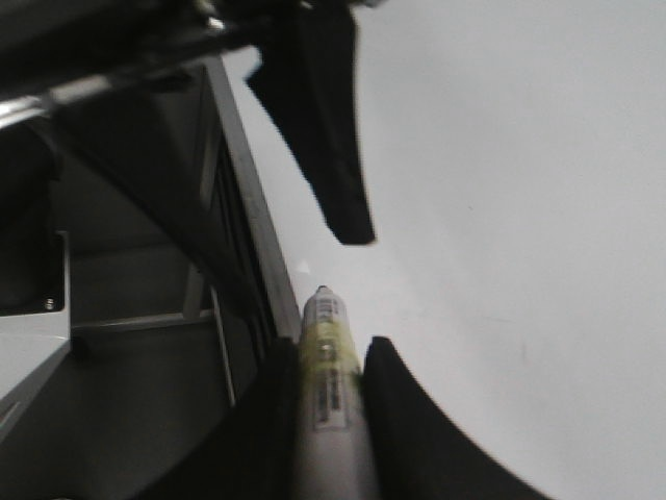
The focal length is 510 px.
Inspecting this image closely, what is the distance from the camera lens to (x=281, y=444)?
0.074 meters

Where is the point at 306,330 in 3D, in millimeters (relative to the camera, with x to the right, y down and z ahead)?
(-7, 22, 120)

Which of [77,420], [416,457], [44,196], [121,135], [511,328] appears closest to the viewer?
[416,457]

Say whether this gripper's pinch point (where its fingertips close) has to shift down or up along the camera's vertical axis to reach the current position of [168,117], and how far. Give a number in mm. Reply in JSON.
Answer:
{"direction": "up", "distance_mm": 68}

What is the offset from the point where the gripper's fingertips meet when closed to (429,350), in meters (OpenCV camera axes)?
(0.059, 0.041, 0.214)

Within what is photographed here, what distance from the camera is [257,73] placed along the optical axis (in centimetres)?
19.2

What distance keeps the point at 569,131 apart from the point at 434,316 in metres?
0.167

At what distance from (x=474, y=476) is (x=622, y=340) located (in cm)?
27.8

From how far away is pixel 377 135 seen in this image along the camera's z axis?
424 millimetres

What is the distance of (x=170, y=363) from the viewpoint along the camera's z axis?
3.819ft

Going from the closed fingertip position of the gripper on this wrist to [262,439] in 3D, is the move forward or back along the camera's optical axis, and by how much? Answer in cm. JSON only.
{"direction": "back", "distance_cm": 4.3}

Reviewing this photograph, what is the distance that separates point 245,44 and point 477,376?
9.52 inches

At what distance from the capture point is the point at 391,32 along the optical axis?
0.473 m

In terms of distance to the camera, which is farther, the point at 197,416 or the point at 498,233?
the point at 197,416

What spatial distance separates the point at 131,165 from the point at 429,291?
24.4 centimetres

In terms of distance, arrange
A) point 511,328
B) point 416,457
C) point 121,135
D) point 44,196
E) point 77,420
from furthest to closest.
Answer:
point 77,420 → point 44,196 → point 511,328 → point 121,135 → point 416,457

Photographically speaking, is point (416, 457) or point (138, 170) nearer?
point (416, 457)

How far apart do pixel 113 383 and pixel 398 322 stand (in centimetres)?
96.5

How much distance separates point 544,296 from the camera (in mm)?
323

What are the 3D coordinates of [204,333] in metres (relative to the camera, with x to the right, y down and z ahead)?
(-0.316, 0.227, 1.220)

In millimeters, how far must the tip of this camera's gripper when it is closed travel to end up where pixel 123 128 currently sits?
91

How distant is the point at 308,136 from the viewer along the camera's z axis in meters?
0.184

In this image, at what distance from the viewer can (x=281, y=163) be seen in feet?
1.443

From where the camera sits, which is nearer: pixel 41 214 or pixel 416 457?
pixel 416 457

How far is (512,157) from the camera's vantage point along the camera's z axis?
1.231ft

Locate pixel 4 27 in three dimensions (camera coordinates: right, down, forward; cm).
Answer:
(-7.8, -5.0, 12.1)

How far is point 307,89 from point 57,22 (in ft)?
0.246
